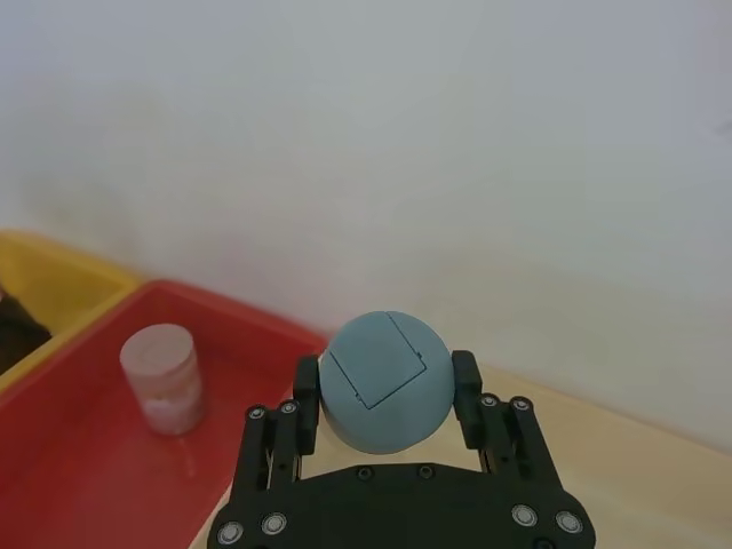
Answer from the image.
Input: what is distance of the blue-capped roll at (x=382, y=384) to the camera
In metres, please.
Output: 0.162
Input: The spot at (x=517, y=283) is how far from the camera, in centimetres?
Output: 30.2
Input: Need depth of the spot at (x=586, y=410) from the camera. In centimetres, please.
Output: 32.1
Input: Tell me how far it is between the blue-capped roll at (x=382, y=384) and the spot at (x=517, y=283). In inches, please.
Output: 6.8
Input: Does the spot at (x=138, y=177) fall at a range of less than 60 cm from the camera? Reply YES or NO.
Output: YES.
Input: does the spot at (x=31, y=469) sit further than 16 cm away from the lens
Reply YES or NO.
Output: YES.
